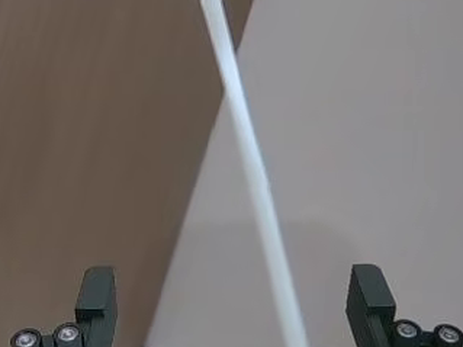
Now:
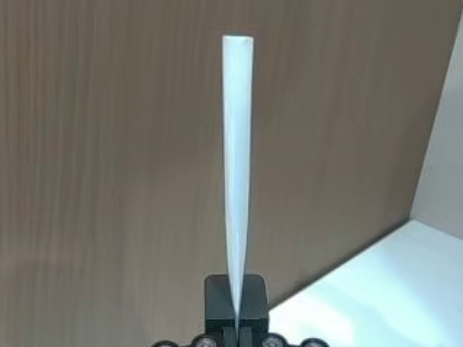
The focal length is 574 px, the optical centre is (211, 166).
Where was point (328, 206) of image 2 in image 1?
hidden
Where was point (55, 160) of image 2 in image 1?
out of view
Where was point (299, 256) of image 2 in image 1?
out of view
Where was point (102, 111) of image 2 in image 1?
out of view
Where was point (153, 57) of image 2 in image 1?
out of view
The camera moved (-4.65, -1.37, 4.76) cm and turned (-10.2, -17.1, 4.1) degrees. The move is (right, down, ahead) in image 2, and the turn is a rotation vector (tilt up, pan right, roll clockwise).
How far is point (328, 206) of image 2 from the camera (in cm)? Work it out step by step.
In image 1: hidden, so can't triangulate
Estimated depth ≈ 62.0 cm
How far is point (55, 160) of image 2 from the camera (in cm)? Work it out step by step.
In image 1: out of view, so can't triangulate
Estimated depth ≈ 32.1 cm
